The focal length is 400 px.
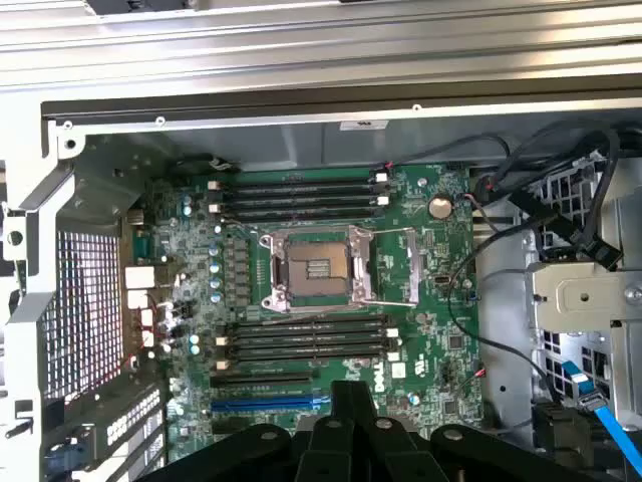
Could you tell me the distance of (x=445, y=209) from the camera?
35.7cm

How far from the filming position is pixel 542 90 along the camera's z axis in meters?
0.214

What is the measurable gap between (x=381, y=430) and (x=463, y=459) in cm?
2.1

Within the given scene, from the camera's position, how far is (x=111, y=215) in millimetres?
296

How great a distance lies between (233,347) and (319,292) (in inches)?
3.59

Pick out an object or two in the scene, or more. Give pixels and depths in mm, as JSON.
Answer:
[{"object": "motherboard", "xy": [421, 332], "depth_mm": 358}, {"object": "CPU socket", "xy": [316, 269], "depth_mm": 359}]

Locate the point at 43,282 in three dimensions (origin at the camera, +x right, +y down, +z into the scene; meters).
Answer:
(-0.159, 0.021, 0.224)

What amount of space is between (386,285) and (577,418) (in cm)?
17.5

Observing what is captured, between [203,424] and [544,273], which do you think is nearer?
[544,273]

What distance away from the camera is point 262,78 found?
0.376m

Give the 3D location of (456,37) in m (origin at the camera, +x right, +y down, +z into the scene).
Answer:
(0.130, -0.197, 0.371)

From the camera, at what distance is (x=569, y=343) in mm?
322

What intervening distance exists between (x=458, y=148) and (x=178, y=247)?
0.846 feet

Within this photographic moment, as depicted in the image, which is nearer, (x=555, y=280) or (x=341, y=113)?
(x=341, y=113)

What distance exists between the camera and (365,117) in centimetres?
21.5

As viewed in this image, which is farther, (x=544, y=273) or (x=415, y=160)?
(x=415, y=160)

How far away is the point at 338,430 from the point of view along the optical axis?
104mm

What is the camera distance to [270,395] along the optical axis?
1.170 ft
